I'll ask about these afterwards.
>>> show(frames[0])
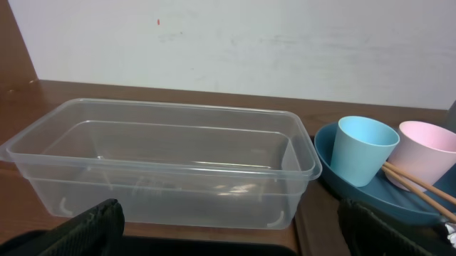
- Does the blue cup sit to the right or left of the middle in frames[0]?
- right
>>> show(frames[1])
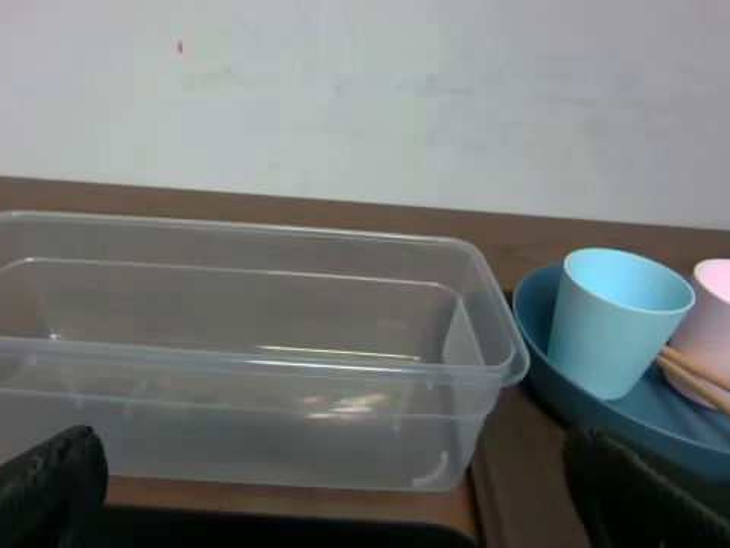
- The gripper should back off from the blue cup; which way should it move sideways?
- left
